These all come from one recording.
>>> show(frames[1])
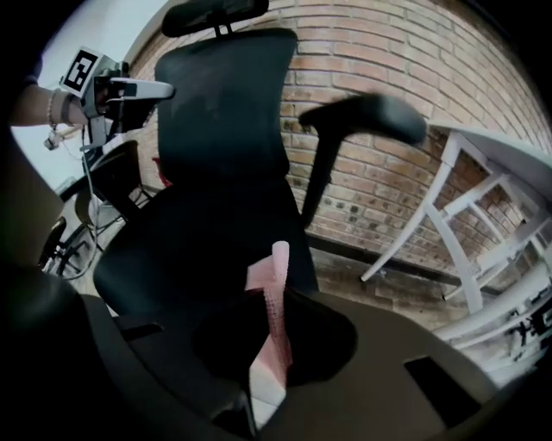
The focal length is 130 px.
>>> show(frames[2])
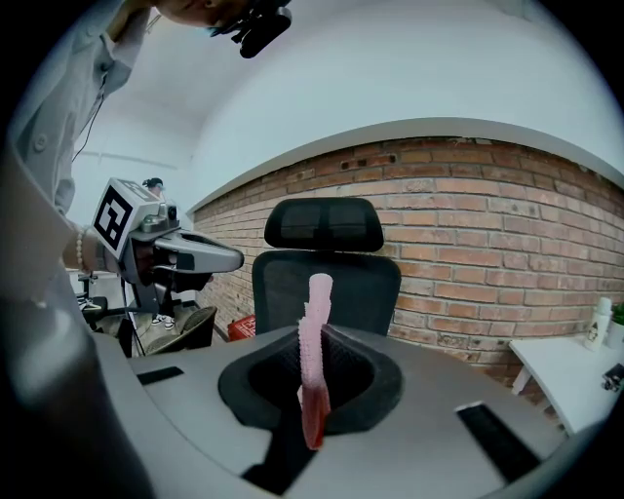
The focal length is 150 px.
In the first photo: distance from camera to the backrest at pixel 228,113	0.355 m.
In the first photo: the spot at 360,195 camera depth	0.538 m.
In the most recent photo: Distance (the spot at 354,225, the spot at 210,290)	1.988 m.
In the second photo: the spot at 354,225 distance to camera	0.453 m.
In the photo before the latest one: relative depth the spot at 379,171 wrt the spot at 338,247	-0.311 m.
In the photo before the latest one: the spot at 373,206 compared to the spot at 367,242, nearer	The spot at 373,206.
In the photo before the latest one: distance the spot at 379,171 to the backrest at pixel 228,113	0.615 m.
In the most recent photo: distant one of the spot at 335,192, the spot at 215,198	The spot at 215,198.
